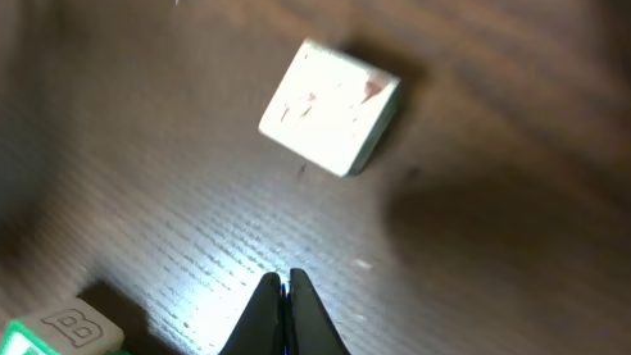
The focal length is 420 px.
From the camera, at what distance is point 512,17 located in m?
0.140

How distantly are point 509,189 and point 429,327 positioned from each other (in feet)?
0.172

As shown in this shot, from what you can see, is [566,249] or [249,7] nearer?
[566,249]

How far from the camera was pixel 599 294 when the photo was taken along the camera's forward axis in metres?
0.135

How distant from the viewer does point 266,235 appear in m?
0.155

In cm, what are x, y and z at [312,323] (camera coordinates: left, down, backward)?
(0.1, 2.5, -7.3)

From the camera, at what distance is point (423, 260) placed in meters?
0.145

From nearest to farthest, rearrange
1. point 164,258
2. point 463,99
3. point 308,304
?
point 308,304 → point 463,99 → point 164,258

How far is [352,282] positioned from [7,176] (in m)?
0.163

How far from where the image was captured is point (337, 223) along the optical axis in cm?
15.0

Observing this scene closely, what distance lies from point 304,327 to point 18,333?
5.06 inches

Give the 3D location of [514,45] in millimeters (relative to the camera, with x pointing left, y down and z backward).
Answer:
(-65, -44, -140)

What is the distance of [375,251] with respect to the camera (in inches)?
5.81

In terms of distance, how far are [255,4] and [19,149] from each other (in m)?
0.128

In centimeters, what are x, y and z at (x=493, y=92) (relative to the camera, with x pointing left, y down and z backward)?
(-5.8, -2.8, -14.1)

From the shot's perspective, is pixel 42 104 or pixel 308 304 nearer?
pixel 308 304

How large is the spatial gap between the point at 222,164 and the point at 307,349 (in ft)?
0.345

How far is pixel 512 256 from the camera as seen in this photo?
139 millimetres

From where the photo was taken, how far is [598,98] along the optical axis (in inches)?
5.33

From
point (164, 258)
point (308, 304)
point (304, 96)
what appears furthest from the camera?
point (164, 258)

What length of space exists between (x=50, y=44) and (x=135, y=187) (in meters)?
0.082

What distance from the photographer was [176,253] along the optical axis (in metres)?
0.162

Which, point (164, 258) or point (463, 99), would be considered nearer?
point (463, 99)
